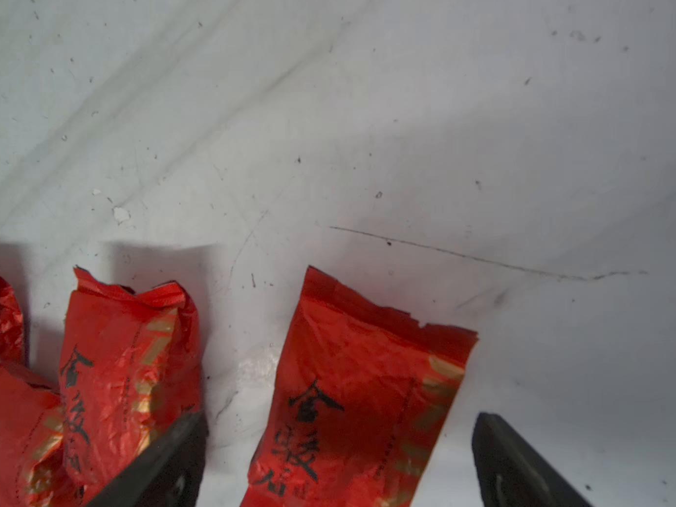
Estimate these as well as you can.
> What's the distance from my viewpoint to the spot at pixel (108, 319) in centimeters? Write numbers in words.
Thirteen centimetres.
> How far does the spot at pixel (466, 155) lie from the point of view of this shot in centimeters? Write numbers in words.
Eleven centimetres.
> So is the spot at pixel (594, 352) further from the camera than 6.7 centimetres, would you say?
Yes.
